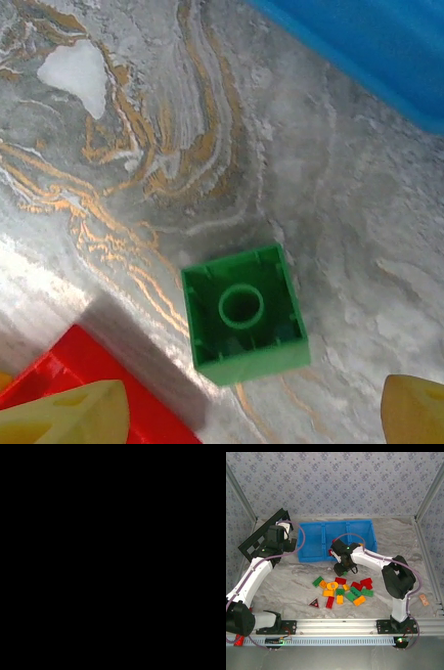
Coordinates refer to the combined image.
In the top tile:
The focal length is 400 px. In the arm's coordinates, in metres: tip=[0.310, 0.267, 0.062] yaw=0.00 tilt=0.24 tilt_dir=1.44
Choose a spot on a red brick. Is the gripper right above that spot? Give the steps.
Red brick: at (157, 432)
Going straight down, the gripper lands at: (252, 361)
Error right in the picture ≈ -0.031 m
Error up in the picture ≈ -0.030 m
Picture right, in the arm's axes = (cos(yaw), sin(yaw)) = (cos(0.00), sin(0.00)) = (1.000, 0.000)
Picture up, in the arm's axes = (-sin(yaw), cos(yaw)) = (0.000, 1.000)
Move = error right × picture right + error up × picture up = -0.031 × (1.000, 0.000) + (-0.030) × (0.000, 1.000) = (-0.031, -0.030) m
New position = tip + move = (0.310, 0.267) + (-0.031, -0.030) = (0.279, 0.237) m
Length of the move = √((-0.031)² + (-0.030)²) = 0.043 m
Lined up (within 0.02 m)? 0.043 ≥ 0.02, so no
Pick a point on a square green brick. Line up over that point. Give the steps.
Square green brick: at (244, 327)
Going straight down, the gripper lands at: (252, 361)
Error right in the picture ≈ -0.002 m
Error up in the picture ≈ 0.007 m
Picture right, in the arm's axes = (cos(yaw), sin(yaw)) = (cos(0.00), sin(0.00)) = (1.000, 0.000)
Picture up, in the arm's axes = (-sin(yaw), cos(yaw)) = (0.000, 1.000)
Move = error right × picture right + error up × picture up = -0.002 × (1.000, 0.000) + 0.007 × (0.000, 1.000) = (-0.002, 0.007) m
New position = tip + move = (0.310, 0.267) + (-0.002, 0.007) = (0.308, 0.274) m
Length of the move = √((-0.002)² + 0.007²) = 0.007 m
Already lined up (within 0.02 m)? 0.007 < 0.02, so yes
